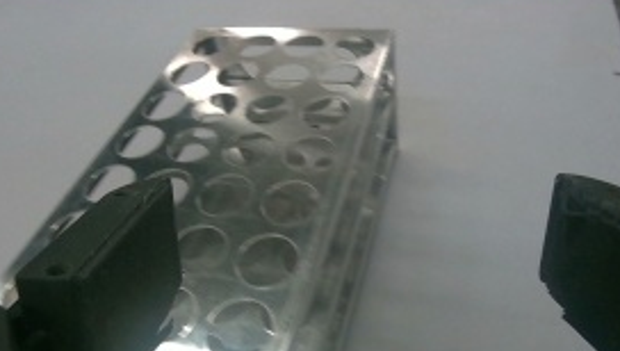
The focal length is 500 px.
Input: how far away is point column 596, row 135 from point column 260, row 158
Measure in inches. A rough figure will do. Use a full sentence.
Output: The straight-line distance between point column 260, row 158 and point column 596, row 135 is 8 inches.
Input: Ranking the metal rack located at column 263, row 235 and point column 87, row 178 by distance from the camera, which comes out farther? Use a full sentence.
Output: Comparing point column 87, row 178 and the metal rack located at column 263, row 235, the more distant object is point column 87, row 178.
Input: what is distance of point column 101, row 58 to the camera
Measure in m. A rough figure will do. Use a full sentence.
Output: The range from the camera to point column 101, row 58 is 0.41 meters.
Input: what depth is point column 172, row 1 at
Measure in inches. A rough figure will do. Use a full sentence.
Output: The distance between the lens and point column 172, row 1 is 18 inches.
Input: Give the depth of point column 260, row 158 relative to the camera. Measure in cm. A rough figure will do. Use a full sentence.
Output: Point column 260, row 158 sits 18 centimeters from the camera.
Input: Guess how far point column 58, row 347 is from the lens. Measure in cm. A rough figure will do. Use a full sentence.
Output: The depth of point column 58, row 347 is 7 centimeters.
